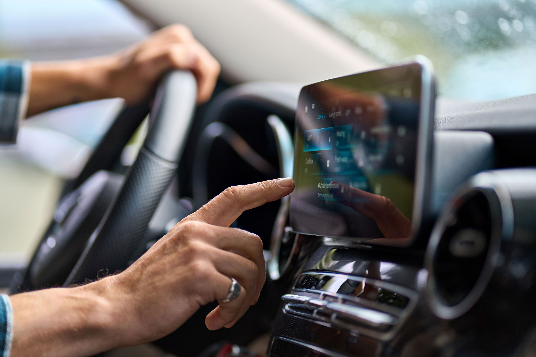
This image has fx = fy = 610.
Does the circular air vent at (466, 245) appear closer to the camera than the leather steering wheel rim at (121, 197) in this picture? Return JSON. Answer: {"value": true}
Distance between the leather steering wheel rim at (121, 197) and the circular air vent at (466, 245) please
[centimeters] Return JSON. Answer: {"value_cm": 34.0}
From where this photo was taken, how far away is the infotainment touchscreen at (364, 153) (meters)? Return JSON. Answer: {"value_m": 0.452}
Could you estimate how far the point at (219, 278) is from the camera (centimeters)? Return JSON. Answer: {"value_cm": 46.2}
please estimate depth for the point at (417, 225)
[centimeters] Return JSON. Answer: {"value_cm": 41.7}
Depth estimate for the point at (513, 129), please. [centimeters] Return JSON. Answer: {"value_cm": 48.9}
